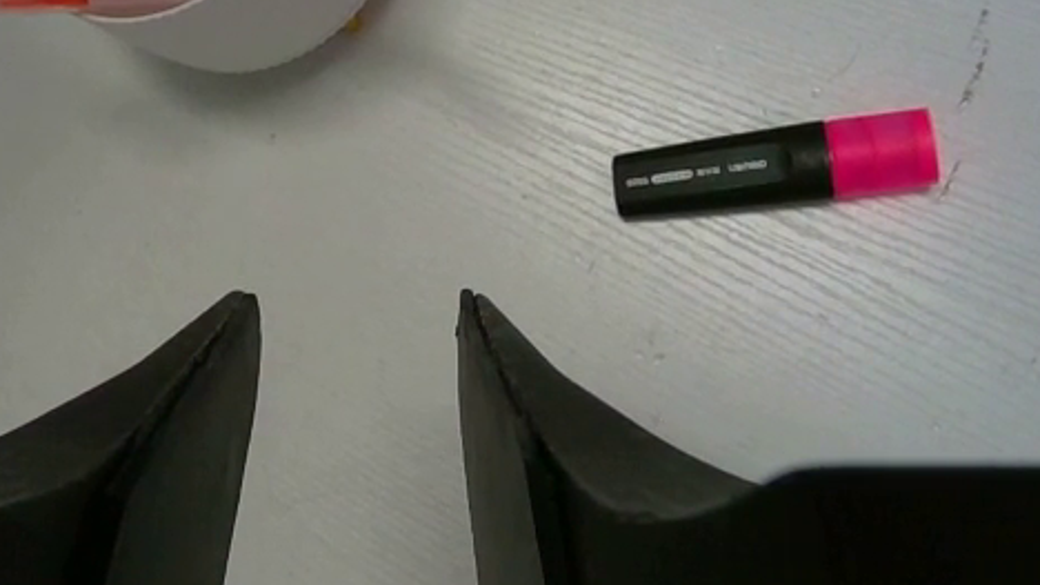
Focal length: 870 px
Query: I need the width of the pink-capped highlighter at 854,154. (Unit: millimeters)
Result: Roughly 25 mm
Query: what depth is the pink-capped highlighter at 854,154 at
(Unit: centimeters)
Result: Roughly 28.9 cm
